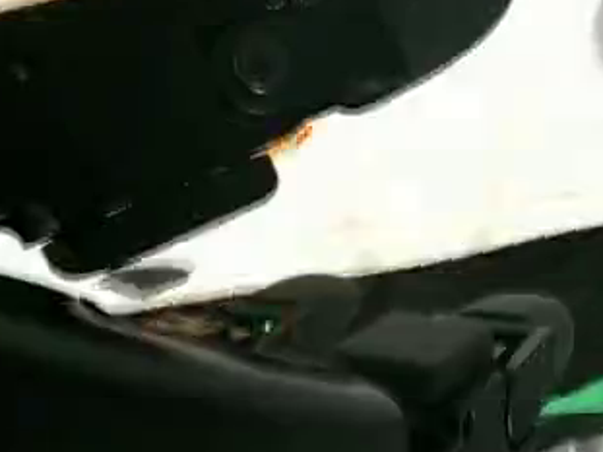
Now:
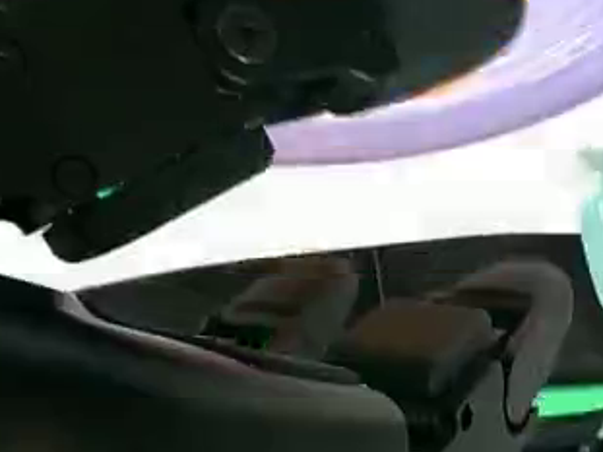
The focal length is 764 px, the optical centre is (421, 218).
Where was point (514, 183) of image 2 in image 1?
out of view
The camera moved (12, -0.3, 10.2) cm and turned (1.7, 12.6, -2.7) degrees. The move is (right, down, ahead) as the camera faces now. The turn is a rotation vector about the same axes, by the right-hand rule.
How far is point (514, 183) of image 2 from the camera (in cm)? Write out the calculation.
In image 1: out of view, so can't triangulate
Depth ≈ 43.3 cm
